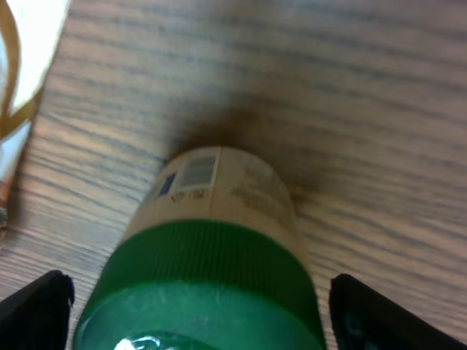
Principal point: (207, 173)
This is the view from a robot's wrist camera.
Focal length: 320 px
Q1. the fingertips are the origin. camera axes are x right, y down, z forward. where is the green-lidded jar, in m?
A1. (0.000, -0.011, -0.029)

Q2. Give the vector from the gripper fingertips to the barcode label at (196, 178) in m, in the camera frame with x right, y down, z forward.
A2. (-0.004, -0.033, 0.012)

